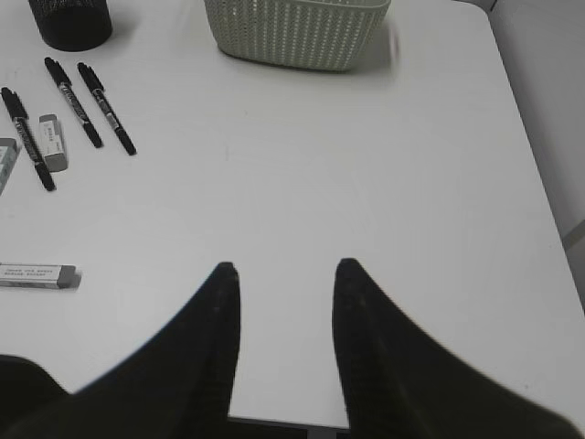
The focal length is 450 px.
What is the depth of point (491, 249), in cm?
39.0
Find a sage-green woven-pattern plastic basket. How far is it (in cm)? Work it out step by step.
Pixel: (307, 34)
Opposite edges: (214, 35), (371, 35)
Size in pixels = 371 − 214 = 157 px
True size ≈ 16.6 cm
Distance = focal length × true size / size in pixels = 450 × 16.6 / 157 = 47.6 cm
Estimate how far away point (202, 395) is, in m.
0.071
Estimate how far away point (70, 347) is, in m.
0.308
